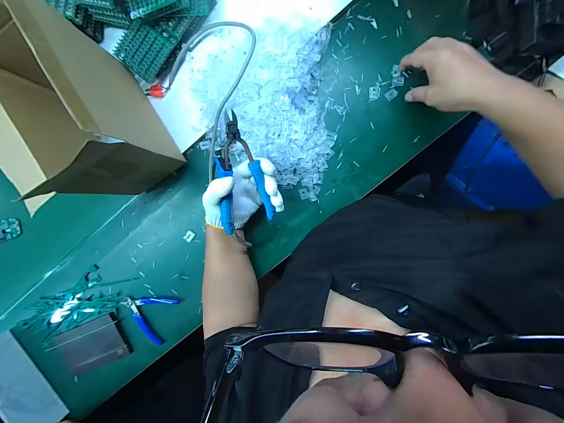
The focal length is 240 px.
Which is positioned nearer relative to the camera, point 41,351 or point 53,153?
point 53,153

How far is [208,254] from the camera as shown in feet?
1.465

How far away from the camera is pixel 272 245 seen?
0.495 meters

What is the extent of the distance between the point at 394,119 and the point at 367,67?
0.112 m

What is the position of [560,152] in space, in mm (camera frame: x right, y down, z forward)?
(339, -71, 293)

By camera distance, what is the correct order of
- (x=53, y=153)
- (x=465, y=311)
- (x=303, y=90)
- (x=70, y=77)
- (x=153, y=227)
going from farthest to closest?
(x=153, y=227)
(x=303, y=90)
(x=53, y=153)
(x=70, y=77)
(x=465, y=311)

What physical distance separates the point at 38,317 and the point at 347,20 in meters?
0.868

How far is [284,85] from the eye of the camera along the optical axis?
16.47 inches

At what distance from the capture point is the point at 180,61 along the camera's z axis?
466mm

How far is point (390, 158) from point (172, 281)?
508 mm

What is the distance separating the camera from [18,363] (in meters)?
0.525

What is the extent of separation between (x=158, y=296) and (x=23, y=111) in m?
0.379

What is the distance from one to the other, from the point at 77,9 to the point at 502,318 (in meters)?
0.737

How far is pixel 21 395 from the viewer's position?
47.7cm

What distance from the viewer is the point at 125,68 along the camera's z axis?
1.477 feet

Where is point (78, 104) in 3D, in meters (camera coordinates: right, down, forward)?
(-0.228, -0.120, 0.270)

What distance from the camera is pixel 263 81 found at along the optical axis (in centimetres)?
41.1

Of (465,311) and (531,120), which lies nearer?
(465,311)

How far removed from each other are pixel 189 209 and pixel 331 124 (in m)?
0.333

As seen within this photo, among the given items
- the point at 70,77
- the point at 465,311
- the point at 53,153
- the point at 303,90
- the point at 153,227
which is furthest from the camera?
the point at 153,227

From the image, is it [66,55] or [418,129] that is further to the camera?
[418,129]

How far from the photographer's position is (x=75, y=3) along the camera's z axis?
0.425 metres

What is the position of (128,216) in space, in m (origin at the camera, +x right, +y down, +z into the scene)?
(-0.320, 0.010, 0.501)
